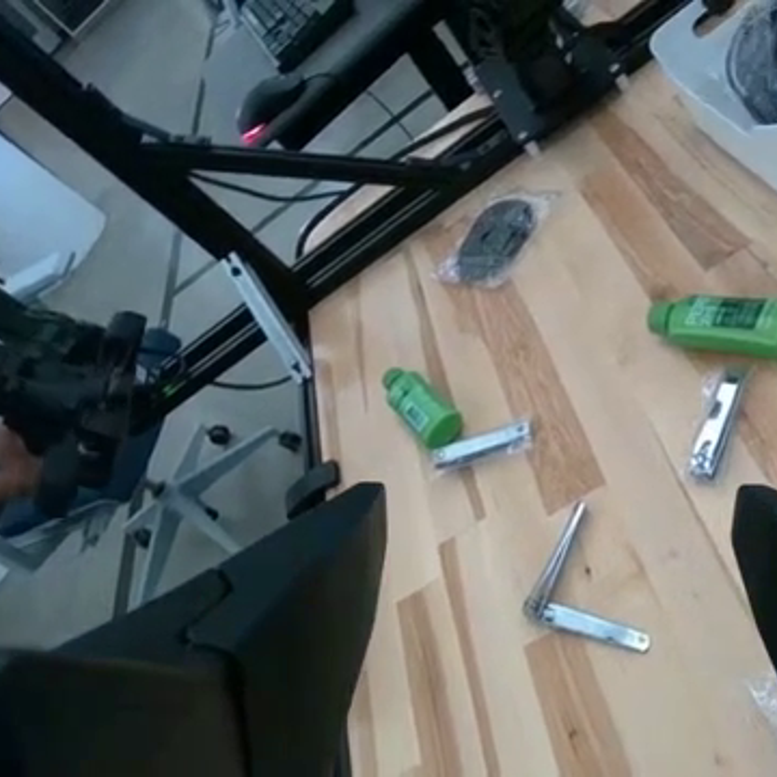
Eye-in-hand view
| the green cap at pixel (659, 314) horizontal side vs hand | Right. |
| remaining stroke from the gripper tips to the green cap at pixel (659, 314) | 15 in. |
